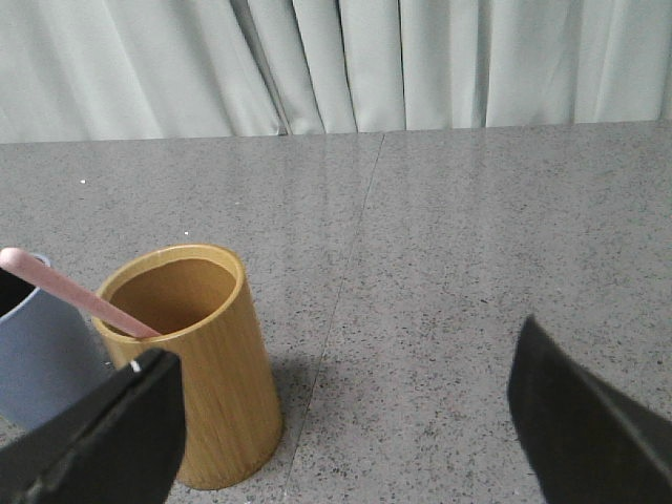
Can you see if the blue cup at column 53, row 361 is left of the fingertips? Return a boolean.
true
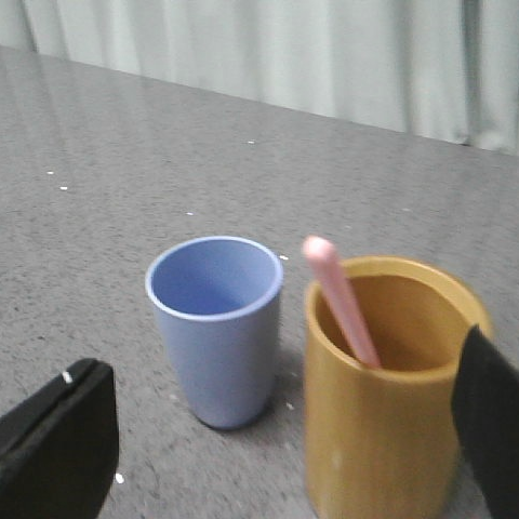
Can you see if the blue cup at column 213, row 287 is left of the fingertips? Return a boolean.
true
